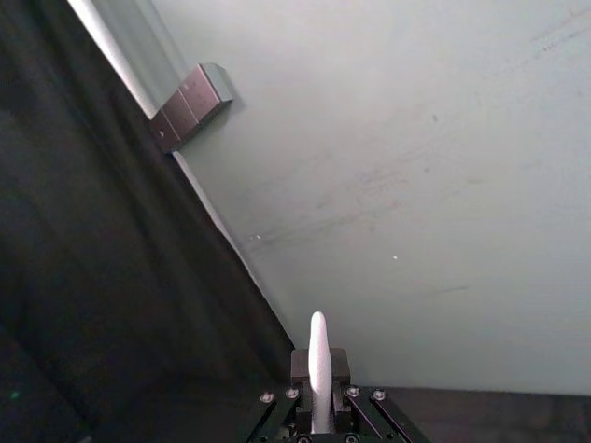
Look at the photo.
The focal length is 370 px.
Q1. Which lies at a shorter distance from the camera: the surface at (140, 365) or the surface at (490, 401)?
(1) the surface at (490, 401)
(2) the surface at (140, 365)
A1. (1)

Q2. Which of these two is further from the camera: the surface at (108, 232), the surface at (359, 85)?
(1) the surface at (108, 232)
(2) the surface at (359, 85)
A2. (1)

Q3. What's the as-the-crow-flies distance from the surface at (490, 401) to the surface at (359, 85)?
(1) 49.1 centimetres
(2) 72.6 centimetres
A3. (1)

